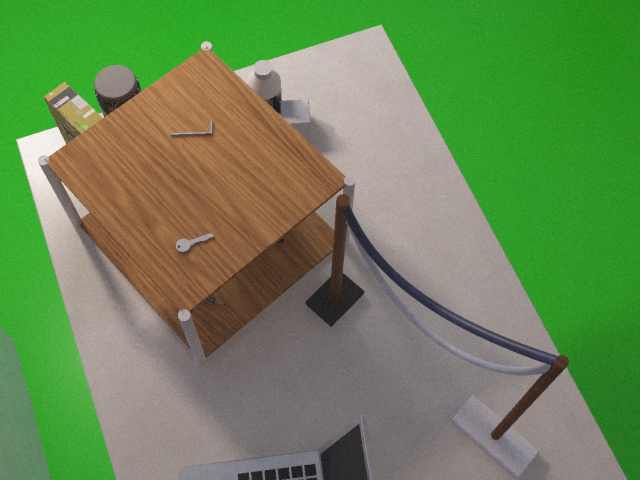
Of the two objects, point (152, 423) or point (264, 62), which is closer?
point (152, 423)

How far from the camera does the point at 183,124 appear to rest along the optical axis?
4.066 feet

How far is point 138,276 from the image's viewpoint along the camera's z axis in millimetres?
1349

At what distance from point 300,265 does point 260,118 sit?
252mm

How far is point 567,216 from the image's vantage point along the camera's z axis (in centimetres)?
234.7

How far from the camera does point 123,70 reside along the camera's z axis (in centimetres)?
138.0

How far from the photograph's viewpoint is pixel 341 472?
1138mm

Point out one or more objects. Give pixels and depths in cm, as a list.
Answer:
- cube [297,115]: 143.3 cm

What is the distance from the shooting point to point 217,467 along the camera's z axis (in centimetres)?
122.1

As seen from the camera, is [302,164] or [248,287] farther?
[248,287]

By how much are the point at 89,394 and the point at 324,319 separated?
101.5 cm

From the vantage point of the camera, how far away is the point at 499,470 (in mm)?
1237

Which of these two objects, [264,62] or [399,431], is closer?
[399,431]

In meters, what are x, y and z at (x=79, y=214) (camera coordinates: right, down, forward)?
(-0.393, -0.042, 1.402)

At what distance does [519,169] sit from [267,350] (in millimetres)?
1324

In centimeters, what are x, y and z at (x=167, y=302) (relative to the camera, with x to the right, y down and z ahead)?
(-23.6, 9.7, 133.1)

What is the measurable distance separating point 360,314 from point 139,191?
1.282ft

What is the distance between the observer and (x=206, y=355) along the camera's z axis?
50.99 inches
